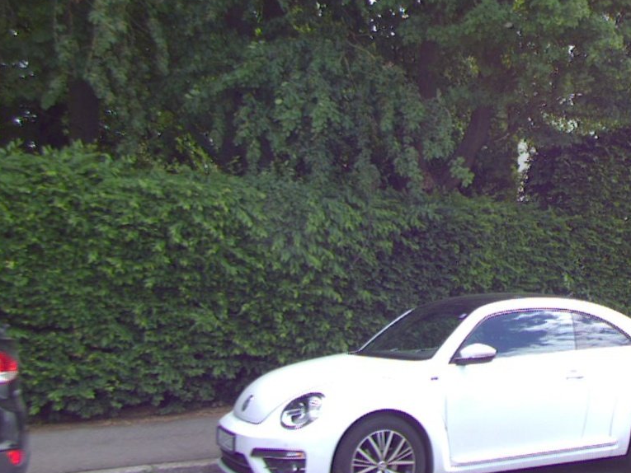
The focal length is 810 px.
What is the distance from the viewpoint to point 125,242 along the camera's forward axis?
8553mm

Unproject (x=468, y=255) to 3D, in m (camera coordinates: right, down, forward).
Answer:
(1.93, 0.23, 10.10)

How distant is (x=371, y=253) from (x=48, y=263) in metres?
3.44

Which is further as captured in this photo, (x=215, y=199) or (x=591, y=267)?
(x=591, y=267)

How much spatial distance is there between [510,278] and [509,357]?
4.58 m

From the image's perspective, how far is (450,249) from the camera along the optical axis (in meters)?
9.96

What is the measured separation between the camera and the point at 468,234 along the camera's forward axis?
33.0ft

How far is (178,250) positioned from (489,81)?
15.3ft

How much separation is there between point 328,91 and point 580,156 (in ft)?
13.0

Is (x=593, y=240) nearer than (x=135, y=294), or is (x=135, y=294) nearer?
(x=135, y=294)

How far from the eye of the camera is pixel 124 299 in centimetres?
855

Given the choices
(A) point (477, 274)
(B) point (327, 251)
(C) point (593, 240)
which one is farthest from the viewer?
(C) point (593, 240)

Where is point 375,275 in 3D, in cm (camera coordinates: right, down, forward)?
(73, 45, 965)

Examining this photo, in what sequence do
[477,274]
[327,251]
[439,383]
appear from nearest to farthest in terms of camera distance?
[439,383] → [327,251] → [477,274]

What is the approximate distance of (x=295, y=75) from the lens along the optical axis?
996 centimetres

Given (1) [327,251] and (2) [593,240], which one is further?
(2) [593,240]

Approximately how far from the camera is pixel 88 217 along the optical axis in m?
8.43

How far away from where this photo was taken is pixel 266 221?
9078mm

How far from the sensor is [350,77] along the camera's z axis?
1028 cm

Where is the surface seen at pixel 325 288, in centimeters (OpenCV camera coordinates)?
(13, 57, 927)

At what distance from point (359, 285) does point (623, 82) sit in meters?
4.65

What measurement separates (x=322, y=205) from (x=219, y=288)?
145 cm

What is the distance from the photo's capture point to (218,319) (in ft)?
29.4
